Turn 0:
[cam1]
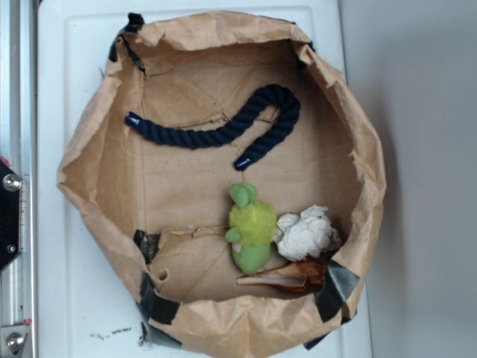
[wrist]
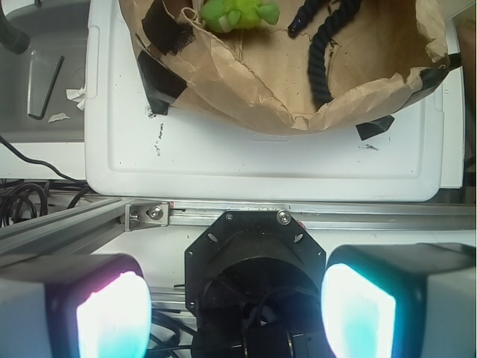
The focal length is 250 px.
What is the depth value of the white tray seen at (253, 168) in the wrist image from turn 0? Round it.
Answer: Approximately 11 in
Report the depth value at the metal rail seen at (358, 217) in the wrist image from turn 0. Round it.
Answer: Approximately 11 in
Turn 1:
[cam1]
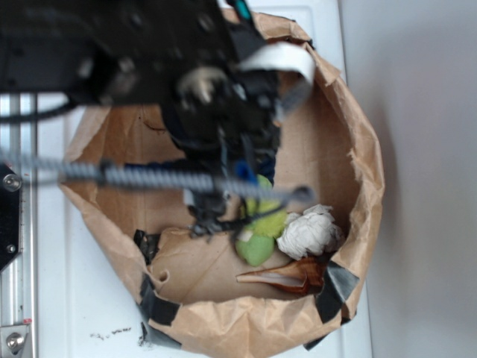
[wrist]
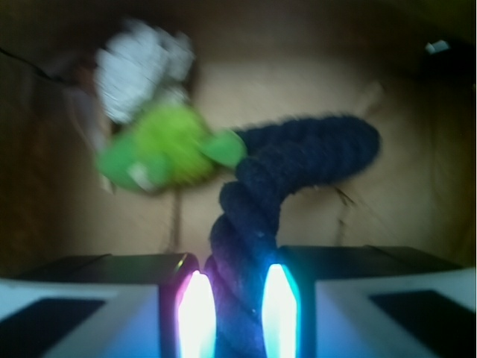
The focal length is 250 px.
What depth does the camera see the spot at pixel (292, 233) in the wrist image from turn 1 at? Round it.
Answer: Approximately 6 in
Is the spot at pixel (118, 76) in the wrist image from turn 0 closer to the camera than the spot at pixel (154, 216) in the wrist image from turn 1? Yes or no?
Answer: No
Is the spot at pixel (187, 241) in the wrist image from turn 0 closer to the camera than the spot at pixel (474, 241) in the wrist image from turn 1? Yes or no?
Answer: No
